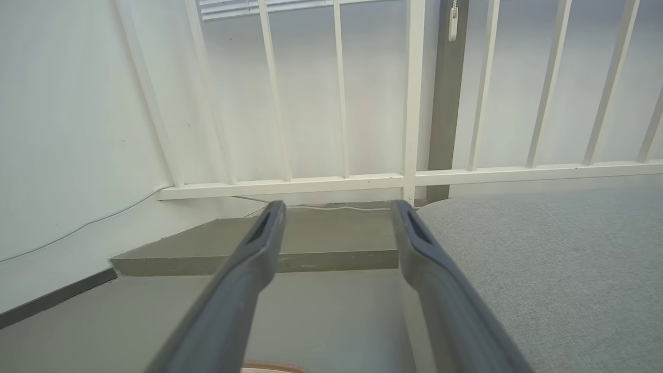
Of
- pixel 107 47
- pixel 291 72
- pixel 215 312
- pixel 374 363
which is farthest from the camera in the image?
pixel 291 72

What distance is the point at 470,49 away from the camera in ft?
2.82

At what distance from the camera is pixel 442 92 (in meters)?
0.93

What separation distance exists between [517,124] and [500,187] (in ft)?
0.84

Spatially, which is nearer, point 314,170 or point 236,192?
point 236,192

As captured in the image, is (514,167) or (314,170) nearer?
(514,167)

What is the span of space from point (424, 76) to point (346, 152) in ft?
1.44

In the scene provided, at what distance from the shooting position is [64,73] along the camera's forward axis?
67.3cm

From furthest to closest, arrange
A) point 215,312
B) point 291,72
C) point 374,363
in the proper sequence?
point 291,72 → point 374,363 → point 215,312

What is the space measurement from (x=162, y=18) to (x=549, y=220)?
109.2 centimetres

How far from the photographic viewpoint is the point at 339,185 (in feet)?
2.84

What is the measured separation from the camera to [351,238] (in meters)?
0.88

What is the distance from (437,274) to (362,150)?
1.02 meters

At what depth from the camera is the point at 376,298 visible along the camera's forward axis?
72.8 centimetres

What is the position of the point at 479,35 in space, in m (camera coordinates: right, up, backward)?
(0.472, 0.482, -0.832)

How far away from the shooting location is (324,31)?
2.975 feet

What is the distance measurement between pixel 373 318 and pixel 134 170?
0.86 m

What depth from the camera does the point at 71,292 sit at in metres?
0.80

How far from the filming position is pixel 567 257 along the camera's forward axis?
32.5 centimetres

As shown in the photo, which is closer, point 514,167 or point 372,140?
point 514,167

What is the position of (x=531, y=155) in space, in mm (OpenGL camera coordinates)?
(622, 96, -817)

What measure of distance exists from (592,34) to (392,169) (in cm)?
71.5

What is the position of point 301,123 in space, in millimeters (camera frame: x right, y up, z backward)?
(-115, 249, -1050)
